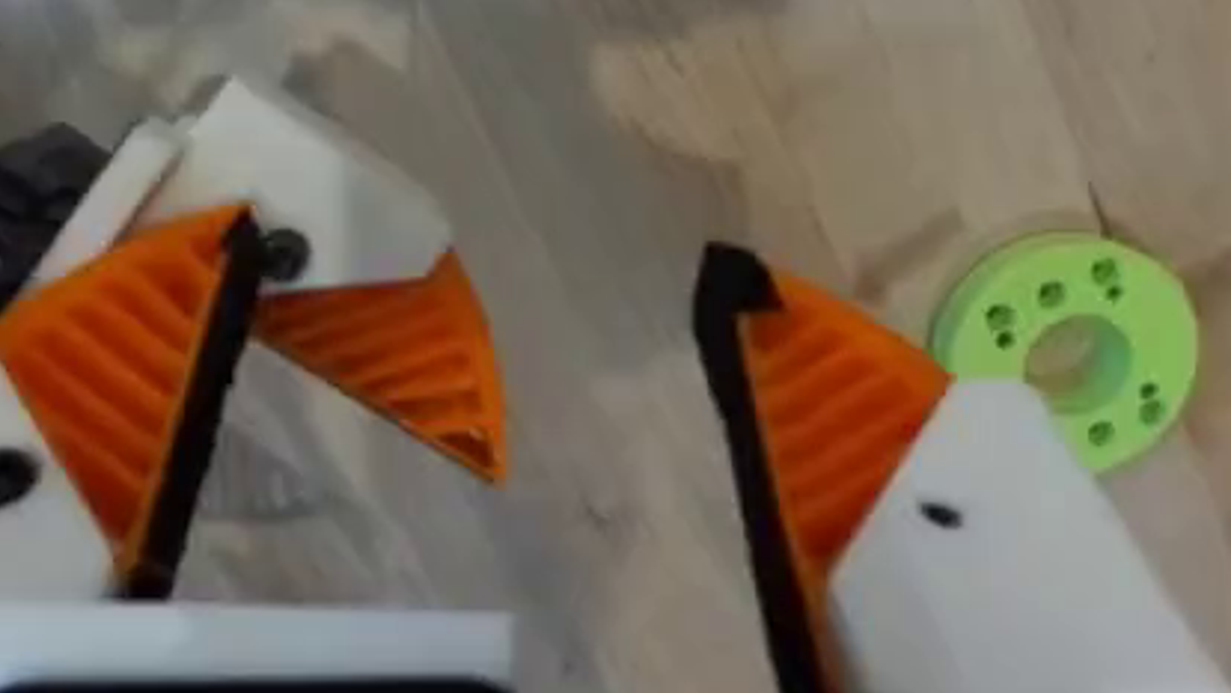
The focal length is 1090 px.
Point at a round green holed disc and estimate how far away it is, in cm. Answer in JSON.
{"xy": [1063, 316], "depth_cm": 37.5}
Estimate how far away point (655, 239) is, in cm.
38.7
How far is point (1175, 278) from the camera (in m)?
0.393
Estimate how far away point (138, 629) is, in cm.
11.5
